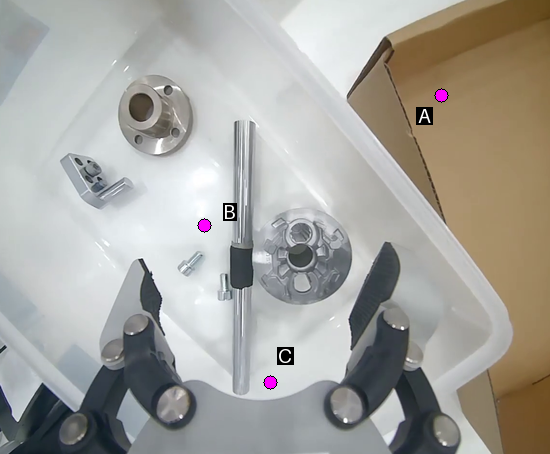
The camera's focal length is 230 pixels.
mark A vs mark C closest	mark A
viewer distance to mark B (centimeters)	20
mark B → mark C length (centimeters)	16
